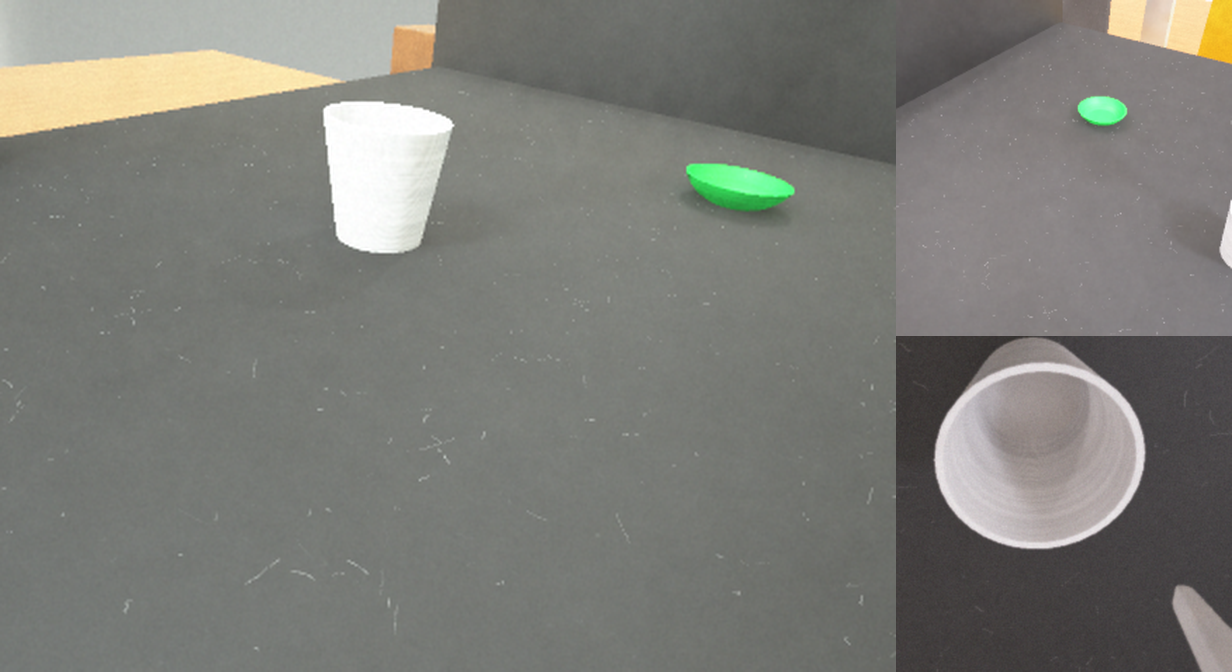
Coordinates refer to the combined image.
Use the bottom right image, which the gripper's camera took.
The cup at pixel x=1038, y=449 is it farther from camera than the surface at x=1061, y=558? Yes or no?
No
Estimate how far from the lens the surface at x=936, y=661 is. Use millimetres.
About 389mm from the camera.
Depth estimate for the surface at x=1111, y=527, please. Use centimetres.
Somewhere near 33.9cm.
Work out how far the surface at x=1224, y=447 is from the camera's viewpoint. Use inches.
I'd say 12.5in.
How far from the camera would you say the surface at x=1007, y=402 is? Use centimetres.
Approximately 28.6cm.
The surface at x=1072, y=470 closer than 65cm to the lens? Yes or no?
Yes
